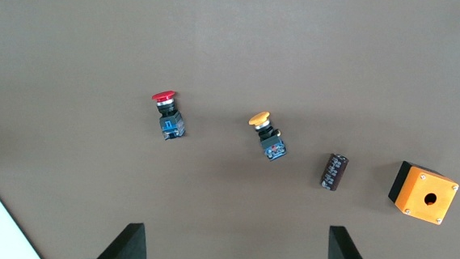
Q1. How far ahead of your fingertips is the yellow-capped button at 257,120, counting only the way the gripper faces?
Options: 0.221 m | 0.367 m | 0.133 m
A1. 0.367 m

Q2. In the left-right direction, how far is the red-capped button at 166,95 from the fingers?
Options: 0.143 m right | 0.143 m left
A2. 0.143 m left

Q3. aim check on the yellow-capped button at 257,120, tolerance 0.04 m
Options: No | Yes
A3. Yes

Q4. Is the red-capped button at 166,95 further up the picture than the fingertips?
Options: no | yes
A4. yes

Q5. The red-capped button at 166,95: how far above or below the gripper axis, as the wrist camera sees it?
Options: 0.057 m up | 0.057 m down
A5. 0.057 m up

